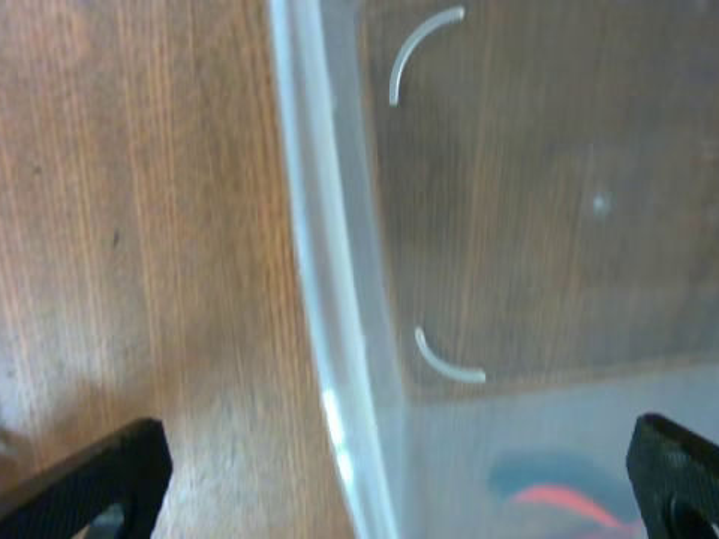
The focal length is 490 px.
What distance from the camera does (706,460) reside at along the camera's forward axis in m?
0.069

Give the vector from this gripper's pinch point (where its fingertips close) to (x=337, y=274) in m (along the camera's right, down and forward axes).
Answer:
(-0.016, -0.032, 0.101)

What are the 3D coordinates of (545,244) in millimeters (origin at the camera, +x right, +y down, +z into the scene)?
(75, -10, 191)

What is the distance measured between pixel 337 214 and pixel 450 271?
0.050m

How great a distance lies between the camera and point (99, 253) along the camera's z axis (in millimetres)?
194

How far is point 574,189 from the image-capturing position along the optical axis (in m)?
0.183

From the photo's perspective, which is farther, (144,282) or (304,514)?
(304,514)

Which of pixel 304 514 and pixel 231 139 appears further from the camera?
pixel 304 514

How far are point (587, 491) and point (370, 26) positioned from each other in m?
0.234

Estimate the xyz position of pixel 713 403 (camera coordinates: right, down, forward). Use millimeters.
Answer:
(169, 64, 216)

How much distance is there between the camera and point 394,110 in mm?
175

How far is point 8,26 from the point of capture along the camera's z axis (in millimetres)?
168

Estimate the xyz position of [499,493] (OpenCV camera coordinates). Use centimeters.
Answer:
(6.9, 11.0, 23.3)

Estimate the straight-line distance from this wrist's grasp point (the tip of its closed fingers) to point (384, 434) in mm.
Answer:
134

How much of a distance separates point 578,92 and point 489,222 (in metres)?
0.057

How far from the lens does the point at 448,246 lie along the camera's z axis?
0.191m

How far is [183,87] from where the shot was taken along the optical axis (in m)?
0.173

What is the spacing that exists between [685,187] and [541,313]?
76mm

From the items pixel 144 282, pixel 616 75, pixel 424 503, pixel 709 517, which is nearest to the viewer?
pixel 709 517

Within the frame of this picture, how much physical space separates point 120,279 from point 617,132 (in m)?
0.199

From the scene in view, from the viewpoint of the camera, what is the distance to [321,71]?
0.171m

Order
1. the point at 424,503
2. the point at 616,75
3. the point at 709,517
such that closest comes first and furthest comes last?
the point at 709,517 < the point at 616,75 < the point at 424,503

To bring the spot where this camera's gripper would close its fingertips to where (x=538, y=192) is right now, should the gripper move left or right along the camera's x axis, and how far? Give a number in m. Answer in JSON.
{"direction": "right", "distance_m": 0.062}

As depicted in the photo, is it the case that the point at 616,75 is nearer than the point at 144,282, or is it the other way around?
the point at 616,75

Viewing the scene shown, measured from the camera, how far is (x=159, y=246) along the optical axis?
193mm

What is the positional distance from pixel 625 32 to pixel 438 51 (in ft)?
0.221

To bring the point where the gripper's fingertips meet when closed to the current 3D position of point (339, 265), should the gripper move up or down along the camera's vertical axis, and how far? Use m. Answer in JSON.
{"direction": "up", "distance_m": 0.035}
